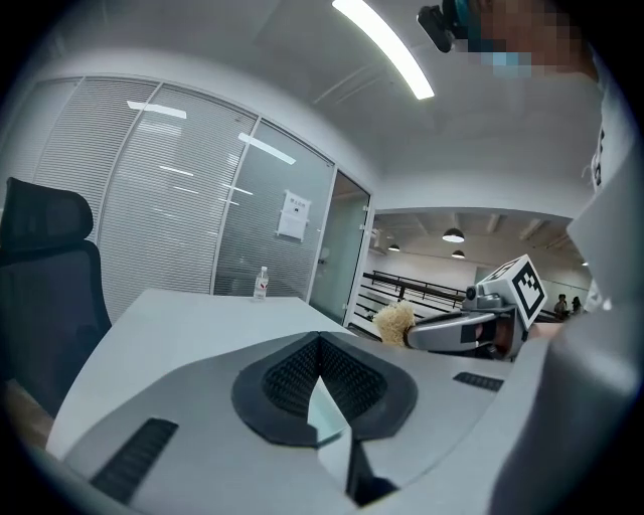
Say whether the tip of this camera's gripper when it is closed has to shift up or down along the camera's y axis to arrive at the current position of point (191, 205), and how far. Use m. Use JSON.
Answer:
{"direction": "up", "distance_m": 0.459}

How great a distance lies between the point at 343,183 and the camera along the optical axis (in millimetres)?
2023

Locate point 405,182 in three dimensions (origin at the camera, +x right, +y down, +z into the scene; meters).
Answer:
(1.373, -1.198, 2.063)

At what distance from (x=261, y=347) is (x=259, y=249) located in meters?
1.361

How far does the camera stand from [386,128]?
2.059m

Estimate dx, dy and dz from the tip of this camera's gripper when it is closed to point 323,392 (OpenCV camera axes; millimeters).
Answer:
(4, 263, 175)

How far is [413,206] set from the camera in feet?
6.349

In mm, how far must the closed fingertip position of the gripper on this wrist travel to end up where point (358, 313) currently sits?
3091

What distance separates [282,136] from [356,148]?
124.3 centimetres

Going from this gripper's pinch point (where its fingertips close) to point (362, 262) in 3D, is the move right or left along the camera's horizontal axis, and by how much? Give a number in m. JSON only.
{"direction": "right", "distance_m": 0.705}

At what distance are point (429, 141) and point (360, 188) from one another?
144.2 centimetres

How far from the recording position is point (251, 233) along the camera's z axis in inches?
50.12

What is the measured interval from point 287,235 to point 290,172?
0.656 metres

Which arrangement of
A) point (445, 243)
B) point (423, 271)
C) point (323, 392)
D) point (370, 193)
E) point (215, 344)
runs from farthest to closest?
1. point (423, 271)
2. point (445, 243)
3. point (370, 193)
4. point (215, 344)
5. point (323, 392)

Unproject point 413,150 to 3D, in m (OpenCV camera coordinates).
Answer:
(1.581, -1.800, 1.969)

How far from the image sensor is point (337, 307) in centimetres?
245.8

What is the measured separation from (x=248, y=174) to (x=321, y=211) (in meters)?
0.887

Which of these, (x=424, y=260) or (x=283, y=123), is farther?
(x=424, y=260)

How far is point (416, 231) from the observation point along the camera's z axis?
12.259 ft

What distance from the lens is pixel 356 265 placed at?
2384 millimetres

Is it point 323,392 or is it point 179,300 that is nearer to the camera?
point 323,392

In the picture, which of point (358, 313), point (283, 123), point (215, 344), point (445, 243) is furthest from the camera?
point (445, 243)

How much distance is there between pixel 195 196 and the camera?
0.943 m

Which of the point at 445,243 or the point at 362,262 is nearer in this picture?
the point at 362,262

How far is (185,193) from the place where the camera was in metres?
0.890

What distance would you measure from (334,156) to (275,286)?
1744mm

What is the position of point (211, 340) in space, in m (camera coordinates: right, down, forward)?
(-0.348, 0.270, 0.399)
